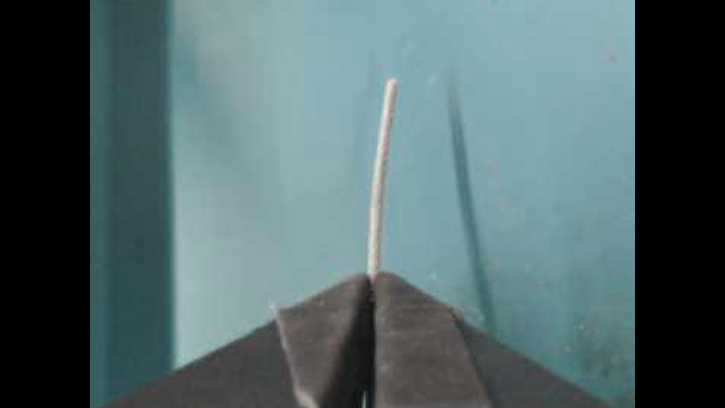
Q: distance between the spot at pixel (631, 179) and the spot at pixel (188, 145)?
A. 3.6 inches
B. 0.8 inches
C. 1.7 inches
A

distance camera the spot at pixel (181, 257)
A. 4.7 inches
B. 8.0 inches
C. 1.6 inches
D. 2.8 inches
B

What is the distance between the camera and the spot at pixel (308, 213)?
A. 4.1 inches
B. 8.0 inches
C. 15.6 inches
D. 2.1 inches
B

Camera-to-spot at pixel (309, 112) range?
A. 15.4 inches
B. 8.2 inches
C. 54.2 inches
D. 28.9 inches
B

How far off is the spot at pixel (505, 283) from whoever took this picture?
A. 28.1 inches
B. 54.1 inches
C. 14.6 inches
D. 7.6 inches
D

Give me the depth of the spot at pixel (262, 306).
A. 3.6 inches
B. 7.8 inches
B

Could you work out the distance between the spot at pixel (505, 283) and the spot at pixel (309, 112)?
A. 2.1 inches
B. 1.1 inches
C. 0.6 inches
A

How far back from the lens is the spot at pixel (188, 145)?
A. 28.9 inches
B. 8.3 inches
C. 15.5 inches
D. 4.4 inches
B

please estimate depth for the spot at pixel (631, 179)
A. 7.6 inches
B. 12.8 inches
A

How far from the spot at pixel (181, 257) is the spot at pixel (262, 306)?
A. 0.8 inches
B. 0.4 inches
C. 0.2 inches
A

